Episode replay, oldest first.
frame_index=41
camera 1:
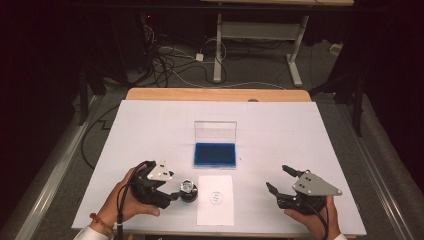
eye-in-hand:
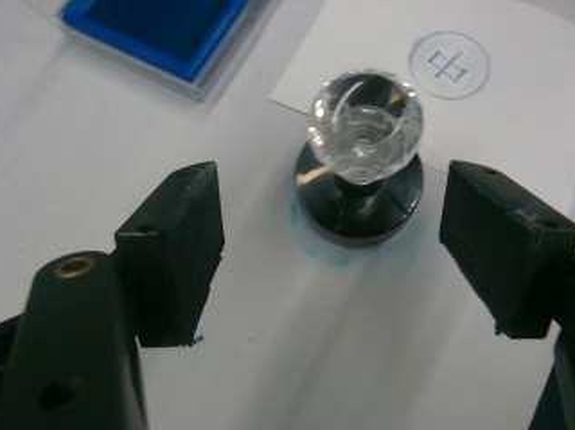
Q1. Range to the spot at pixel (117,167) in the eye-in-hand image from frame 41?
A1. 0.197 meters.

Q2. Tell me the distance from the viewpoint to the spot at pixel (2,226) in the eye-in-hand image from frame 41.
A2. 0.195 meters.

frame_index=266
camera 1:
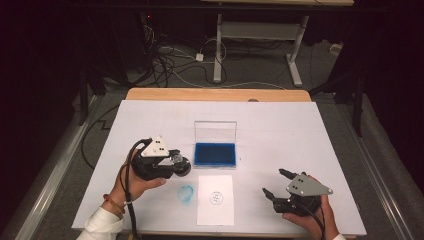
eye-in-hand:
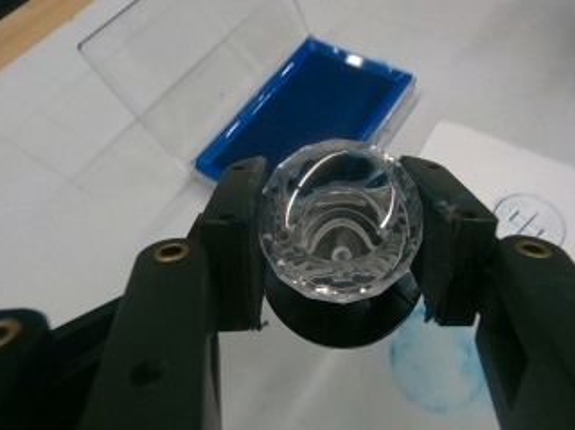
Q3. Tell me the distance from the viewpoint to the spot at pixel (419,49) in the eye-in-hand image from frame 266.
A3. 0.289 meters.

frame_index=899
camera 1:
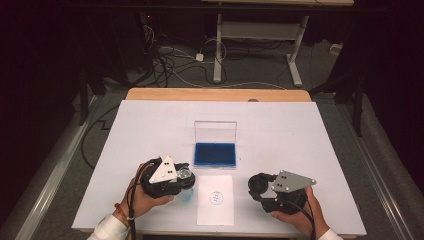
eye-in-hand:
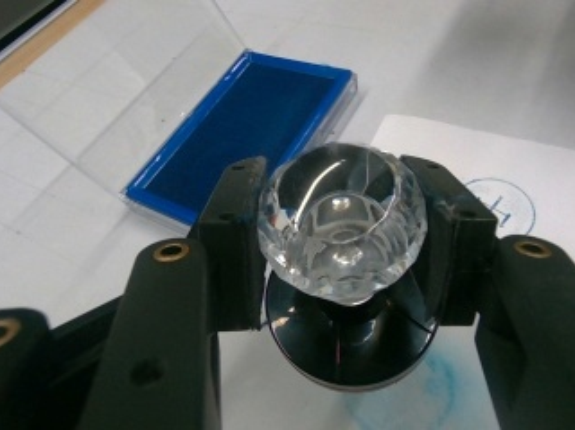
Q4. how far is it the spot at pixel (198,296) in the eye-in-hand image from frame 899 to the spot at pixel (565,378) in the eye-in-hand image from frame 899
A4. 0.056 meters.

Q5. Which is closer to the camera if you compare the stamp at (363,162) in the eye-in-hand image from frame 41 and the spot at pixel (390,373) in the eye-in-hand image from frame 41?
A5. The stamp at (363,162) in the eye-in-hand image from frame 41.

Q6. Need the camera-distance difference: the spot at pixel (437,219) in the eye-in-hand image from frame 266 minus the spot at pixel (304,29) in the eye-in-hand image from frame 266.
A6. -0.231 meters.

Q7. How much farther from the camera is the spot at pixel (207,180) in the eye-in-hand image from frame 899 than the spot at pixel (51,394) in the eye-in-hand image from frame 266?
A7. 0.159 meters.

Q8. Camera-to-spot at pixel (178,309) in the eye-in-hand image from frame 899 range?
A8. 0.065 meters.

